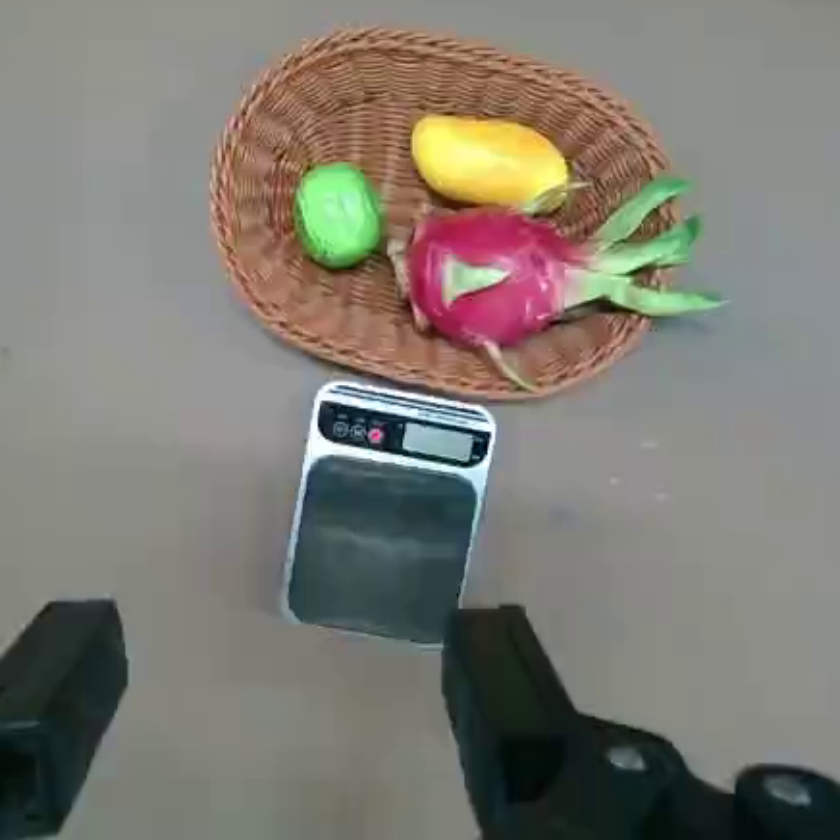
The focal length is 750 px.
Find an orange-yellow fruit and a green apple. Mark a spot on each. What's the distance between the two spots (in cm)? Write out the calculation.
Orange-yellow fruit: pixel (488, 162), depth ≈ 53.5 cm
Green apple: pixel (340, 212), depth ≈ 52.5 cm
Offset in the image plane ≈ 11.3 cm
Depth offset = 53.5 - 52.5 = 1.0 cm
Total distance = √(offset in the image plane² + depth offset²) = √(11.3² + 1.0²) = 11.3 cm
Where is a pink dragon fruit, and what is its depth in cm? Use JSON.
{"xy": [488, 276], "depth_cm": 47.5}
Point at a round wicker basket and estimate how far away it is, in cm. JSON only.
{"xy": [276, 137], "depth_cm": 57.7}
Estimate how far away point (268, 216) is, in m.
0.60
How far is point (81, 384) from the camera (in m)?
0.62
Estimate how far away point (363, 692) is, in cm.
63.9
